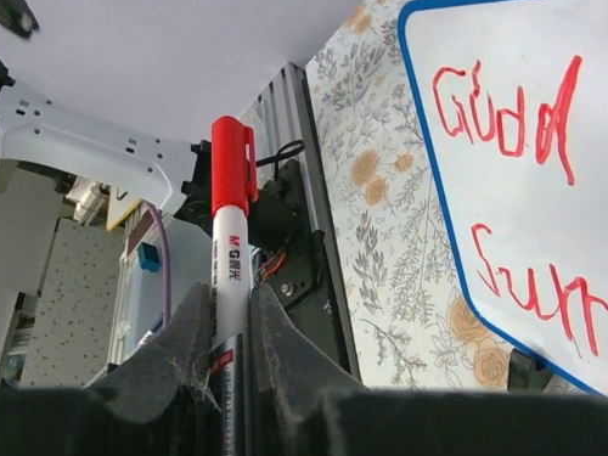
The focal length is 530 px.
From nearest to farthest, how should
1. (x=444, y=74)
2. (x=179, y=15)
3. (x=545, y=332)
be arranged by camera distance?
1. (x=444, y=74)
2. (x=545, y=332)
3. (x=179, y=15)

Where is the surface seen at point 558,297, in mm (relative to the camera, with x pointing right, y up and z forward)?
(127, -35, 283)

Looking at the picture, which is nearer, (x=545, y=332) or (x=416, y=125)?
(x=545, y=332)

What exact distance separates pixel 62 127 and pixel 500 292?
387 mm

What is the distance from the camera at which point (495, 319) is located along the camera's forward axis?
13.79 inches

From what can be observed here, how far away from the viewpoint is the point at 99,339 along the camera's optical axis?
225.5 centimetres

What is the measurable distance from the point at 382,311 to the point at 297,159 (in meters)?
0.275

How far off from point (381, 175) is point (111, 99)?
1.624ft

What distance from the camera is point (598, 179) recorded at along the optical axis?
224 millimetres

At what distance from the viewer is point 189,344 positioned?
9.3 centimetres

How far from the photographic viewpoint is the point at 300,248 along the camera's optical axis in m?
0.586

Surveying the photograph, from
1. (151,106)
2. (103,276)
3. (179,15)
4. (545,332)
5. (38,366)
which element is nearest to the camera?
(545,332)

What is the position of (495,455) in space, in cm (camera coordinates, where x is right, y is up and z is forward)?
(1.1, -1.3, 3.2)

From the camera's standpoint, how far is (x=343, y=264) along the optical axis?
53.3 cm

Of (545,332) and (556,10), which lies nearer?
(556,10)

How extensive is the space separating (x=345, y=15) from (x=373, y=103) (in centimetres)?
24.2

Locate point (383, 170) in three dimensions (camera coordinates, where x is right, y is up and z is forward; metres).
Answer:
(0.077, 0.057, 0.539)

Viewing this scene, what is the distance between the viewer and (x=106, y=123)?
1.611 ft

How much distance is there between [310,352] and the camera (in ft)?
0.306

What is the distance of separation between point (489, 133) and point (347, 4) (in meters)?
0.552

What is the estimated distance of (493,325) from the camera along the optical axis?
14.04 inches

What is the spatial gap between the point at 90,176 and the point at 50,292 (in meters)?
2.012

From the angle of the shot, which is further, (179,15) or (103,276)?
(103,276)
